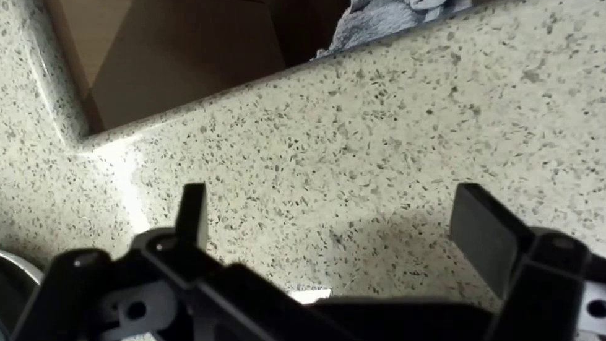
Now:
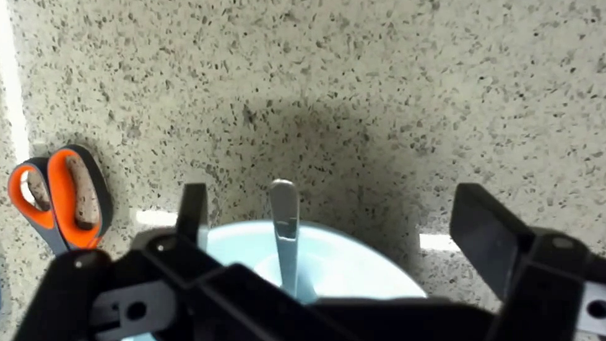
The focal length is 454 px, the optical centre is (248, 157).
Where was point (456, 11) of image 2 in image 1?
[498, 111]
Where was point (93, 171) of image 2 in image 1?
hidden
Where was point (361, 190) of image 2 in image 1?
[461, 286]
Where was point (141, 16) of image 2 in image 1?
[226, 176]
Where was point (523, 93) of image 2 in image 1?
[594, 168]
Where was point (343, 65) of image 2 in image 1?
[407, 179]
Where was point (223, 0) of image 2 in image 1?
[288, 149]
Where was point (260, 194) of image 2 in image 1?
hidden
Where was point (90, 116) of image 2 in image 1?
hidden
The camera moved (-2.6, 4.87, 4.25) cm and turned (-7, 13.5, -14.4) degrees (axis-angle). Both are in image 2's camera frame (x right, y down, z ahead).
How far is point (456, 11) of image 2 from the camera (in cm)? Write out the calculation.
Same point in image 1: (498, 111)
Lens distortion: small
Corrected for the turn = (498, 111) rotated by (7, -13.5, 14.4) degrees = (385, 108)
Parallax in y = 108 - 11 = 97 px
Pixels from centre = 108 - 157 = -49 px
Depth = (focal length · move down - pixels from centre · move ahead) / parallax = (454 · 4.87 - (-49) · 4.25) / 97 = (2210.98 - (-208.25)) / 97 = 2419.23 / 97 = 24.9 cm
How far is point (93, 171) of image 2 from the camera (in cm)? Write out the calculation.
Same point in image 1: hidden, so can't triangulate
Depth ≈ 31.6 cm
